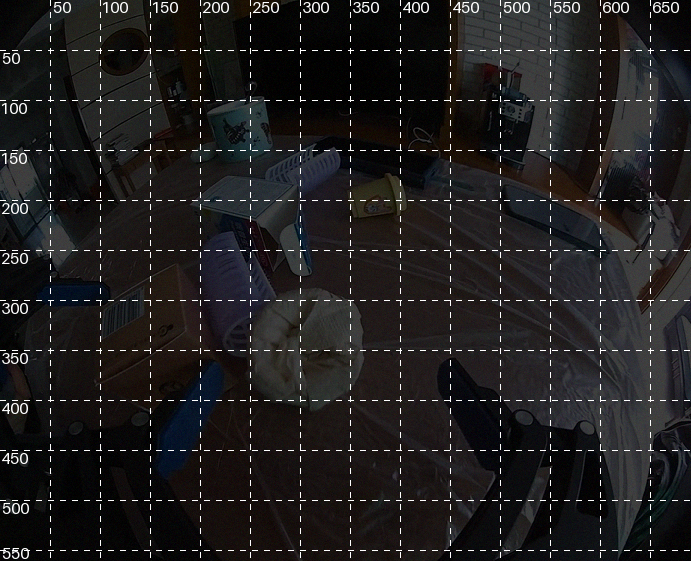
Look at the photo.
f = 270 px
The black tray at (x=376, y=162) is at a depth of 25.1 centimeters.
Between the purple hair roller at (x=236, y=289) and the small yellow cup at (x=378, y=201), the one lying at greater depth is the small yellow cup.
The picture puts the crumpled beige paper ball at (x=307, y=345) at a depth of 11.1 centimeters.
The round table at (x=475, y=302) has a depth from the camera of 15.1 centimeters.
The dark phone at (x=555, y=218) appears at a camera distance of 19.9 centimeters.
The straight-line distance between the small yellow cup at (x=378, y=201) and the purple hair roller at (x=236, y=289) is 12.9 centimeters.
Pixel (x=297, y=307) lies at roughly 11.4 centimeters from the camera.
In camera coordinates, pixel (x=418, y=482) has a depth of 9.3 centimeters.
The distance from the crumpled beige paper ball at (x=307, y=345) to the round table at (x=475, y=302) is 11.0 centimeters.
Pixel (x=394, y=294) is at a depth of 16.1 centimeters.
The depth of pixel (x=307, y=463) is 10.4 centimeters.
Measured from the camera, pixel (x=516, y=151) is 83.6 centimeters away.
